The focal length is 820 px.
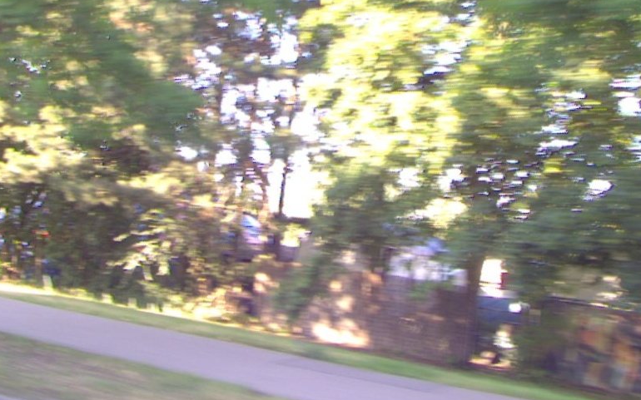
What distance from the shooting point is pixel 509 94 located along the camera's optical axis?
6.86 m

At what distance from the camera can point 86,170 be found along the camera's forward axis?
21.1 m

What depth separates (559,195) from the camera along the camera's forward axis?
12886 millimetres

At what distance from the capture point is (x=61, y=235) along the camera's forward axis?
83.4ft

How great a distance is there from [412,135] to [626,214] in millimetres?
5810

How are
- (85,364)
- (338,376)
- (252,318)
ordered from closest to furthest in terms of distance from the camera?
(85,364)
(338,376)
(252,318)

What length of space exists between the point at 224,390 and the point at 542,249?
207 inches

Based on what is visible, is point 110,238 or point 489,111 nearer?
point 489,111

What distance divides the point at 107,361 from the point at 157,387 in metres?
1.54

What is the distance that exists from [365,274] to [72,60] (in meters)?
11.8

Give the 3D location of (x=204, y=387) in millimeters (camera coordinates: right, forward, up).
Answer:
(-1256, 8702, -1951)

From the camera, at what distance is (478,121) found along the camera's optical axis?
13.0 meters

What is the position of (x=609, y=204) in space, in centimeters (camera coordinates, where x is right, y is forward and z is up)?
(371, 1068, -7)

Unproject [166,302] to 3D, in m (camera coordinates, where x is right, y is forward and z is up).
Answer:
(-4.37, 23.01, -2.80)

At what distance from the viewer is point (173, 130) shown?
31.5ft

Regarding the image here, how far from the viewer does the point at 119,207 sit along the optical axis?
23.6 m

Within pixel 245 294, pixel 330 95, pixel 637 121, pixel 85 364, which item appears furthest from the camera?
pixel 245 294

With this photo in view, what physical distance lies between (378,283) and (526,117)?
25.4 feet

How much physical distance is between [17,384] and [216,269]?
19801 mm

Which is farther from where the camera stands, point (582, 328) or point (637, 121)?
point (582, 328)

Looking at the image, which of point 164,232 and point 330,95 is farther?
point 164,232

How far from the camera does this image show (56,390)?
7.54 m

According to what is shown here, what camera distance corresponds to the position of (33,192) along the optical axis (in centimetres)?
2385
